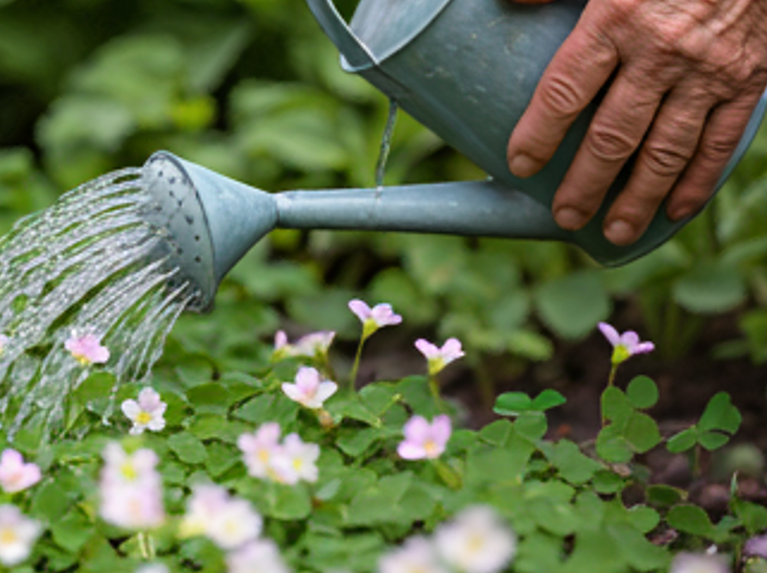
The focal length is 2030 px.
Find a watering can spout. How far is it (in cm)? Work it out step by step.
Location: (249, 216)
Opposite edges: (154, 220), (545, 211)
Size in the image = sqrt((545 - 154)^2 + (220 - 211)^2) = 391 px
Real size: about 16.3 cm
Depth = focal length * real size / size in the image = 2030 * 16.3 / 391 = 84.6 cm
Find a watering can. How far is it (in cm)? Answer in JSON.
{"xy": [431, 79], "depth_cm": 81.5}
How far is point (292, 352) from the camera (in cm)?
86.0
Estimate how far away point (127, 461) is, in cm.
74.5
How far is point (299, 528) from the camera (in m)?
0.776
